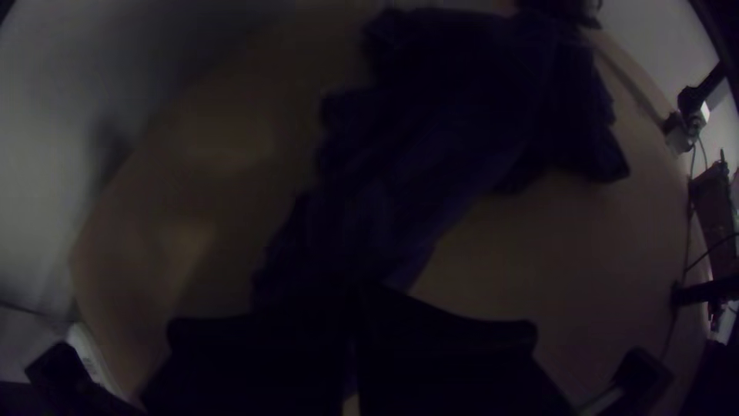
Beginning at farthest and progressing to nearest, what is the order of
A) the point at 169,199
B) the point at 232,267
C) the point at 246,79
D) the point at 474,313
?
the point at 246,79
the point at 169,199
the point at 232,267
the point at 474,313

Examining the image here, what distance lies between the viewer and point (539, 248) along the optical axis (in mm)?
192

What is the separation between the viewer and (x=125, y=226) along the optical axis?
9.25 inches

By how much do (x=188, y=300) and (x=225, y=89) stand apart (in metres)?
0.247

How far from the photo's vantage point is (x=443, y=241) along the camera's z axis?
20.3cm

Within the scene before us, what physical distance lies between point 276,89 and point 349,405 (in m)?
0.316

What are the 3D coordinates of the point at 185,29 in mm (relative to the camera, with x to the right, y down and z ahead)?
(-278, -308, 300)

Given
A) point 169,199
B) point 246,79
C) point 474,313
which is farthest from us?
point 246,79

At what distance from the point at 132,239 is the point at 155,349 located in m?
0.127

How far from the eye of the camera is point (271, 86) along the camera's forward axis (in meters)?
0.272

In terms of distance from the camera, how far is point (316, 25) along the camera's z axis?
0.308 m

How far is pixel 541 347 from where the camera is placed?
0.540 ft

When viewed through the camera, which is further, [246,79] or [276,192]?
[246,79]

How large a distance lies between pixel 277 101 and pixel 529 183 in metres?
0.267

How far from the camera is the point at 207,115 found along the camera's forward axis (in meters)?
0.270

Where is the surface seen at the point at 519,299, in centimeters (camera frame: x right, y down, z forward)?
(14.1, 7.2, 18.1)

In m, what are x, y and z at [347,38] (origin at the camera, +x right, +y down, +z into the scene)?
(-0.004, -0.227, 0.291)

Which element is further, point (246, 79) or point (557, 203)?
point (246, 79)

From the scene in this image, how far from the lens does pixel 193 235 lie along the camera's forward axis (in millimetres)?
223

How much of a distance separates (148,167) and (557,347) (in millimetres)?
481

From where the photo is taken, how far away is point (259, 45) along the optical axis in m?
0.305

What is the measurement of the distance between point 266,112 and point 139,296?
246 mm
